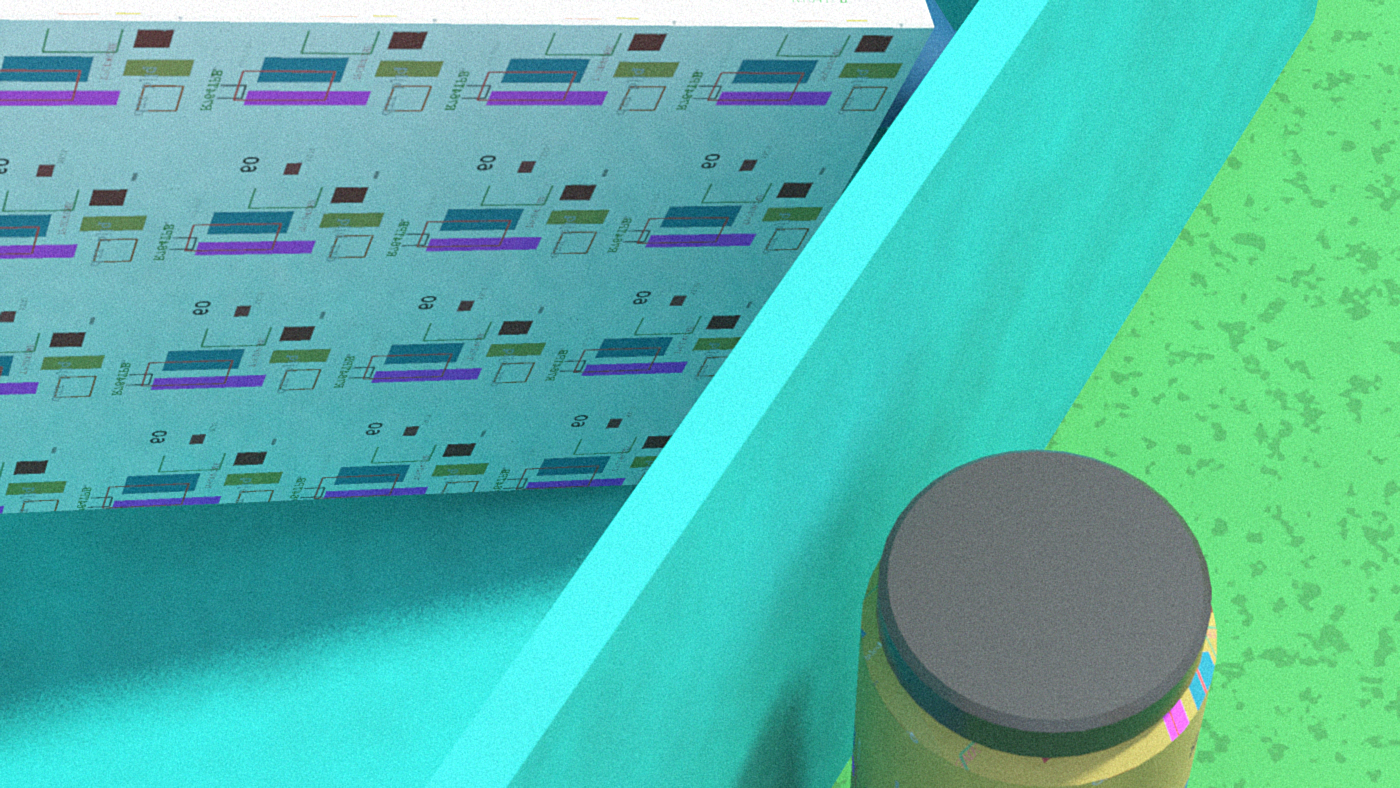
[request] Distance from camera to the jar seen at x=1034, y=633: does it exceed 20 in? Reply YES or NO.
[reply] YES
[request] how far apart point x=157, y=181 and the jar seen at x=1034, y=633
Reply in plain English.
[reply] A string stretched from point x=157, y=181 to the jar seen at x=1034, y=633 would measure 8.6 in.
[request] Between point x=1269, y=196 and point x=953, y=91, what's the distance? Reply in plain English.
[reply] The direct distance between point x=1269, y=196 and point x=953, y=91 works out to 11.4 in.
